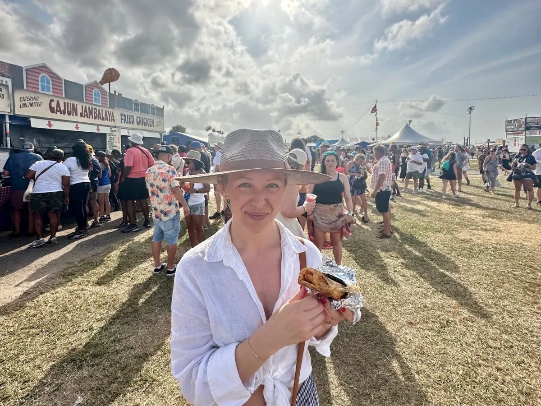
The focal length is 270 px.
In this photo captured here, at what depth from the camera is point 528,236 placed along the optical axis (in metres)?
6.07

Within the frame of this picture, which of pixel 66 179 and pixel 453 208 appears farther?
pixel 453 208

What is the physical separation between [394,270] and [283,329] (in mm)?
4333

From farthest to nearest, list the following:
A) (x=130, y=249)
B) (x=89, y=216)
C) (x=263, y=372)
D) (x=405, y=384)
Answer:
(x=89, y=216) > (x=130, y=249) > (x=405, y=384) > (x=263, y=372)

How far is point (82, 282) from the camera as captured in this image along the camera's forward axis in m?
4.06

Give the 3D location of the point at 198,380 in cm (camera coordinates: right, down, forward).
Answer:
(-26, 64, 95)

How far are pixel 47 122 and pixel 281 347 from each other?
13.4 meters

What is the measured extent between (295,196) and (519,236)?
6405 mm

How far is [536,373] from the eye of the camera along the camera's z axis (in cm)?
244

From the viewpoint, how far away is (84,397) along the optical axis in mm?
2205

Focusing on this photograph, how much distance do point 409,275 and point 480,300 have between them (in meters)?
0.97

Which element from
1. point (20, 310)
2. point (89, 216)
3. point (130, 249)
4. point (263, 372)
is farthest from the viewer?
point (89, 216)

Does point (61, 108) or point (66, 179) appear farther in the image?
point (61, 108)

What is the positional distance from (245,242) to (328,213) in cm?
293

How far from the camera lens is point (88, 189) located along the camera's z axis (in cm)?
595

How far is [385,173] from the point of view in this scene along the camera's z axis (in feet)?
19.0

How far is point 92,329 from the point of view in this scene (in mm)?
3035

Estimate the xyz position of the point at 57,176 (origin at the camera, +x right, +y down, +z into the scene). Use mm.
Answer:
(-4299, -531, 5340)

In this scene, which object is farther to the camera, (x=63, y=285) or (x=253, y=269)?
(x=63, y=285)

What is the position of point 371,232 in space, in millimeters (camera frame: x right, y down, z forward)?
(2536, 751, 6645)

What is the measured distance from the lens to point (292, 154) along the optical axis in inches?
137

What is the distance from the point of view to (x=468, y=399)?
2217mm

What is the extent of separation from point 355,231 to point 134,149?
557cm
